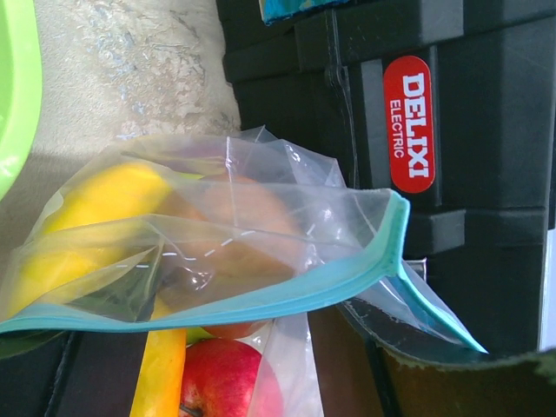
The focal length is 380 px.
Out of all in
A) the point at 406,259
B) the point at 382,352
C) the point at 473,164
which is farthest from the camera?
the point at 406,259

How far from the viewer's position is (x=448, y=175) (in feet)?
0.75

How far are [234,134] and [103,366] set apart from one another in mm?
237

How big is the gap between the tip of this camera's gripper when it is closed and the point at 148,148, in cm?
10.4

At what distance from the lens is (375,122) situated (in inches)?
9.04

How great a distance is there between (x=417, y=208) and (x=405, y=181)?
18mm

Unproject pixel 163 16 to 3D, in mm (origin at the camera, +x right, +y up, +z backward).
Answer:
(-76, 127, -242)

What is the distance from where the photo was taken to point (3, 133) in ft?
0.33

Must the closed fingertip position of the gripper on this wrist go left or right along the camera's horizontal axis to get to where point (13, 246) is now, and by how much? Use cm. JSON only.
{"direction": "left", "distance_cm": 11.0}

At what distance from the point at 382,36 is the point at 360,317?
16.3cm

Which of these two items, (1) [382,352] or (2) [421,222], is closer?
(1) [382,352]

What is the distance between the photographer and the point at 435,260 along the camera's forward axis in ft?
0.80

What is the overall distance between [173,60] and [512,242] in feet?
0.79

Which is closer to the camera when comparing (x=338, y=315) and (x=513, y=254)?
(x=338, y=315)

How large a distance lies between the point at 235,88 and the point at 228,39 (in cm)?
3.6

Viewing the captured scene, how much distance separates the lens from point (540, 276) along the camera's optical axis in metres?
0.23

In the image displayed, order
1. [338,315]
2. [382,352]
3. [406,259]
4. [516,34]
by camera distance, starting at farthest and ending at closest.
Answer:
[406,259] > [516,34] > [338,315] > [382,352]

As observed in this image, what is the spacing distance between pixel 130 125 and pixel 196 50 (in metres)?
0.08

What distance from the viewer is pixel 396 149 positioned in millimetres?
233

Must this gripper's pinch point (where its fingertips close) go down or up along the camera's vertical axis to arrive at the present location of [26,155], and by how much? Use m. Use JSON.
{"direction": "up", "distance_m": 0.041}

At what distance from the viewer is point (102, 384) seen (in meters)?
0.09

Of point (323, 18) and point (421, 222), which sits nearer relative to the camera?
point (323, 18)

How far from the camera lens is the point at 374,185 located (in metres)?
0.24

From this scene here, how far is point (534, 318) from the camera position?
239mm

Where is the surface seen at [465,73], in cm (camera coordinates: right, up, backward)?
(9.9, 7.2, -20.6)

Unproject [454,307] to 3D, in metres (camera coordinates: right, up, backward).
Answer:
(0.114, -0.064, -0.251)

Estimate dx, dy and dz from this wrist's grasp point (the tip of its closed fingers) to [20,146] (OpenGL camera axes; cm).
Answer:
(-5.7, 4.3, 4.3)
